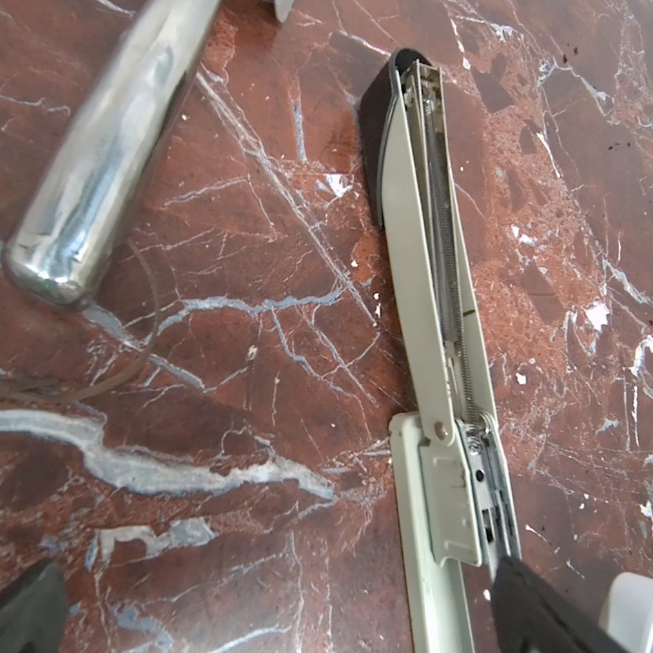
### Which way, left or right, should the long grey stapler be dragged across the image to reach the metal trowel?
left

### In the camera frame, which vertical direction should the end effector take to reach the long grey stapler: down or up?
up

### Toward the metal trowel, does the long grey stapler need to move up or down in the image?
up

